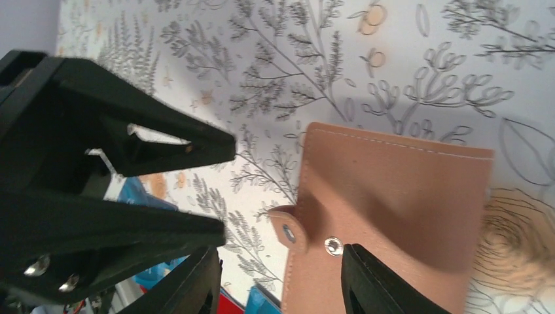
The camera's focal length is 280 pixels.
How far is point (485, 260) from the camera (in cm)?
10.7
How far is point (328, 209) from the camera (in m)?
0.12
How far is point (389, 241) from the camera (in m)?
0.11
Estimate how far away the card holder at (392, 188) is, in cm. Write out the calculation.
Physical span ≈ 8.4 cm
Opposite edges: (269, 213), (475, 245)
Apparent span = √((475 − 269)² + (245 − 213)²) = 208 px
Distance = focal length × physical span / apparent span = 280 × 8.4 / 208 = 11.3 cm
